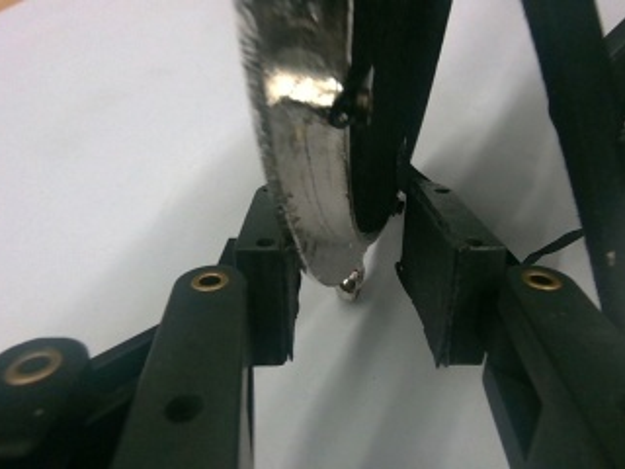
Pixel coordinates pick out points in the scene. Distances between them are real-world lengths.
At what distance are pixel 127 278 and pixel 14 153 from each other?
9.9cm

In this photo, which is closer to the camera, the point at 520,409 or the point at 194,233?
the point at 520,409

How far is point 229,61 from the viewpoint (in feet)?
0.819

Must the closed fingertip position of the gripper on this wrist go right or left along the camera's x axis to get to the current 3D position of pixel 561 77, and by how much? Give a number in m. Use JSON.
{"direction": "right", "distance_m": 0.042}

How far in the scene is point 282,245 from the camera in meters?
0.083

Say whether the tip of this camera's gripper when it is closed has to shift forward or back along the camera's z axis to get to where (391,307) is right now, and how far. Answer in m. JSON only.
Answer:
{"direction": "forward", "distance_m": 0.039}

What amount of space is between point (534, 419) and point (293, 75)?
6.6cm

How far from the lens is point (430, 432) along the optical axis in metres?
0.122

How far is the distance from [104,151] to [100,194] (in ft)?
0.093

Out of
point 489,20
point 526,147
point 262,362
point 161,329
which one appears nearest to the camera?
point 161,329

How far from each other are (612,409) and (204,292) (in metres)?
0.061

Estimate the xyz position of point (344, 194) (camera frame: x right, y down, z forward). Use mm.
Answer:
(6, -7, 78)

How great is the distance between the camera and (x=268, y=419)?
0.415 ft

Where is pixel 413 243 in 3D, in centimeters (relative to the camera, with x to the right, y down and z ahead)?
(2.4, 0.2, 10.2)

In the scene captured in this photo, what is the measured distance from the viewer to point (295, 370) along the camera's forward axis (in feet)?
0.443

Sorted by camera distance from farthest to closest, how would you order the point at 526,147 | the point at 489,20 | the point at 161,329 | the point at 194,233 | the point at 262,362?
the point at 489,20, the point at 526,147, the point at 194,233, the point at 262,362, the point at 161,329

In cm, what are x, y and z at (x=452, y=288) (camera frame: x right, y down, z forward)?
(2.7, 1.0, 8.1)

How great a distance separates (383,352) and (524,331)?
0.244ft

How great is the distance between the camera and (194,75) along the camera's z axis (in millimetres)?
240

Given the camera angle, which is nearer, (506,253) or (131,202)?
(506,253)

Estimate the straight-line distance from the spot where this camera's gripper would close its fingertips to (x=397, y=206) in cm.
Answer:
1.4

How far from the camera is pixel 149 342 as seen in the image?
7.2 centimetres

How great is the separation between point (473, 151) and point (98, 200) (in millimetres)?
166

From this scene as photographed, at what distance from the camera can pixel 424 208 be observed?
96 mm

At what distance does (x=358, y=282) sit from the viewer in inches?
5.94

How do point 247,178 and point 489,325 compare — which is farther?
point 247,178

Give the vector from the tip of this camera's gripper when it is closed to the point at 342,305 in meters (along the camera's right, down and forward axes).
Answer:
(0.002, 0.029, 0.041)
